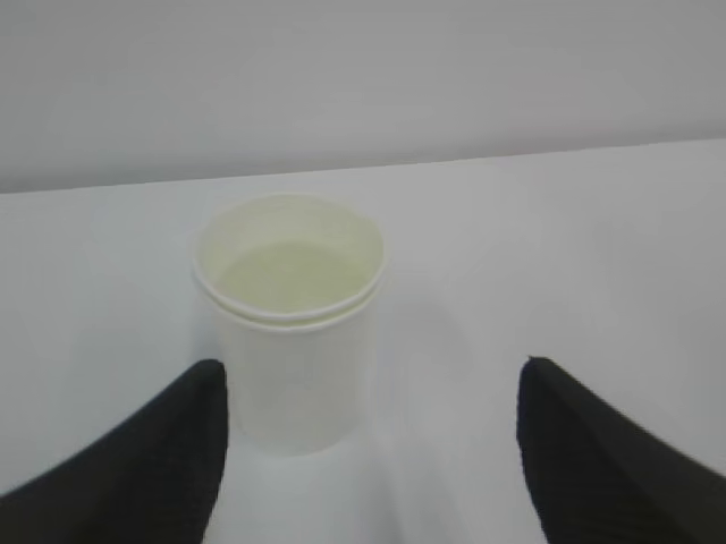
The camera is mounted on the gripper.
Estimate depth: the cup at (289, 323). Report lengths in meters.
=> Relative to the camera, the cup at (289, 323) sits at a depth of 0.174 meters.
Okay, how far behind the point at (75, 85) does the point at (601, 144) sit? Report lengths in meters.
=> Subtracting the depth of the point at (75, 85) from that of the point at (601, 144) gives 0.115 meters.
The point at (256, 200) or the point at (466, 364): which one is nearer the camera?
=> Between the point at (256, 200) and the point at (466, 364), the one that comes first in depth is the point at (256, 200).
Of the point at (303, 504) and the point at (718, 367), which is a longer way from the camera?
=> Measured from the camera, the farther of the point at (303, 504) and the point at (718, 367) is the point at (718, 367).
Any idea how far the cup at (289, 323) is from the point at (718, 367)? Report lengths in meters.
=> Between the cup at (289, 323) and the point at (718, 367), the distance is 0.217 meters.
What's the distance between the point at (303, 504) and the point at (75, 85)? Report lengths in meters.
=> In the real scene, the point at (303, 504) and the point at (75, 85) are separated by 0.313 meters, point to point.
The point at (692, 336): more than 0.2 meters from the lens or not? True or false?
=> true
